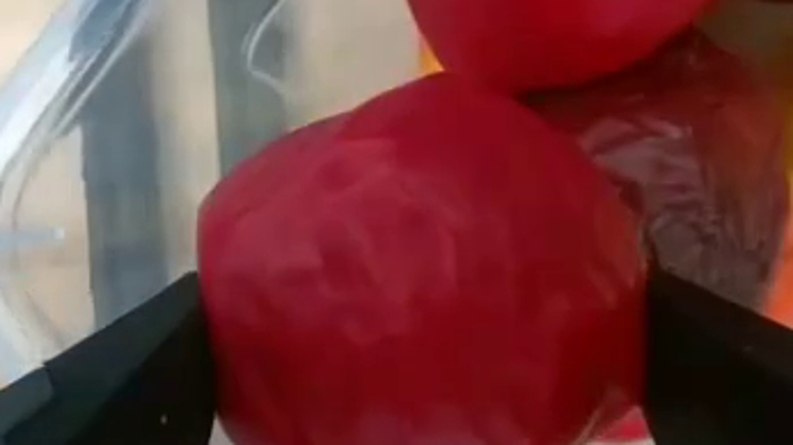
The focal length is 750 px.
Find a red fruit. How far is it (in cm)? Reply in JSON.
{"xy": [420, 253], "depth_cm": 8.6}
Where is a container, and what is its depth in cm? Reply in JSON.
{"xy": [232, 28], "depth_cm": 29.1}
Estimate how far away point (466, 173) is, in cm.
9.1
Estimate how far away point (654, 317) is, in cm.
9.5
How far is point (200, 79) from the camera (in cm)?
29.4
